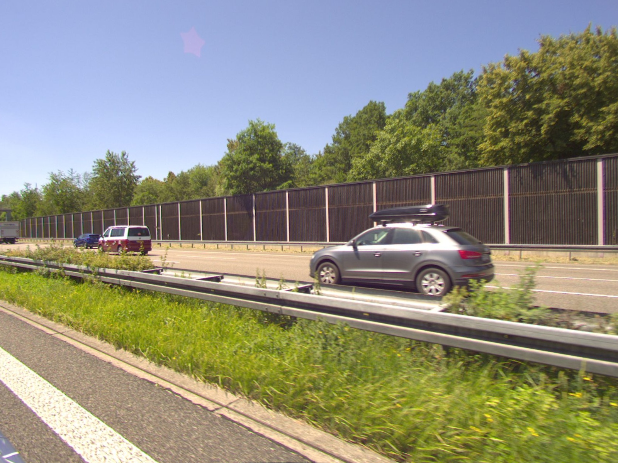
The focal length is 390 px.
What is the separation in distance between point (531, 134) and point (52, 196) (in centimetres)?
7654

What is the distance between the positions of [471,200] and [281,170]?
17441 millimetres

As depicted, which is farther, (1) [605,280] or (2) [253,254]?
(2) [253,254]

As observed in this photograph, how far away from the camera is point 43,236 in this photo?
71190 mm

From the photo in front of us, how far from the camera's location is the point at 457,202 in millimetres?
23373

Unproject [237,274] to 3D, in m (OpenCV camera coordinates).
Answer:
(-2.50, 1.45, 13.21)

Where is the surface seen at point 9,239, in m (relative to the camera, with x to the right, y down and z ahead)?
(-47.22, 1.27, 57.93)

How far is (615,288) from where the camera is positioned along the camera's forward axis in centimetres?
630

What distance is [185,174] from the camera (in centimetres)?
7376

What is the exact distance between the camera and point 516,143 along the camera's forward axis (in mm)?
21492

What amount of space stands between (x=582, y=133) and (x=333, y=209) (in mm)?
14965

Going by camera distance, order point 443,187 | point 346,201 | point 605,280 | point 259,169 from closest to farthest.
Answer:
point 605,280
point 443,187
point 346,201
point 259,169

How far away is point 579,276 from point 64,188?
80059 millimetres

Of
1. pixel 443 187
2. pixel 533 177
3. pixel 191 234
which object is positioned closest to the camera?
pixel 533 177

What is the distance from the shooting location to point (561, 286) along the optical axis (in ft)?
21.8

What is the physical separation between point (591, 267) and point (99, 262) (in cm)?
929

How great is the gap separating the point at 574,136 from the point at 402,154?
9.92 meters

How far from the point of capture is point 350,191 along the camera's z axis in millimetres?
27858

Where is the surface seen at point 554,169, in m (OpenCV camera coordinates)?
(12.42, -3.06, 20.43)

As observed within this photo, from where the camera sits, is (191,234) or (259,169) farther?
(191,234)

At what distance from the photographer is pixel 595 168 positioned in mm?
19451

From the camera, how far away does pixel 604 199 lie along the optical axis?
63.1 ft

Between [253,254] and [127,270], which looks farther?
[253,254]
